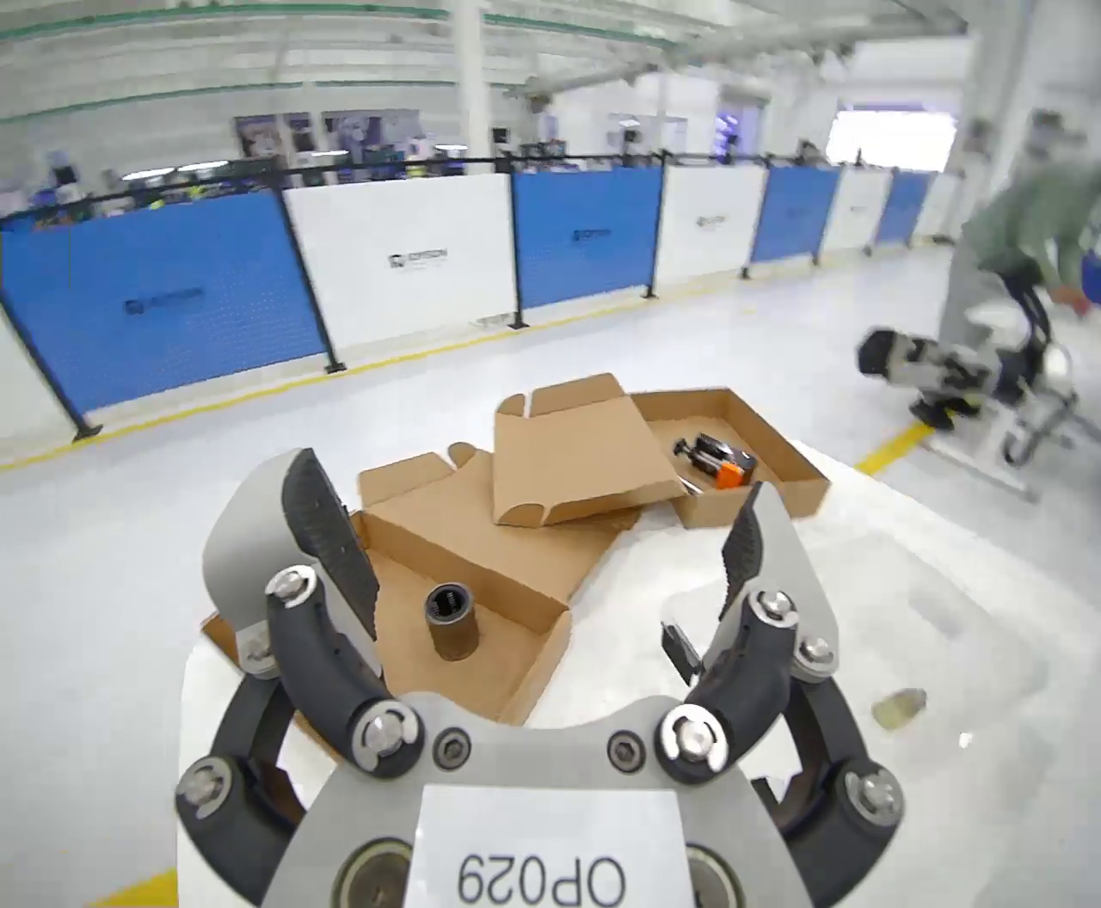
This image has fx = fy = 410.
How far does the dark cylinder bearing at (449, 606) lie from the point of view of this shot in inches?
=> 17.3 inches.
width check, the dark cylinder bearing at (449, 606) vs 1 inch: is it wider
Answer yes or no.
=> Yes.
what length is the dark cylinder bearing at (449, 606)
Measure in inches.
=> 3.2 inches.
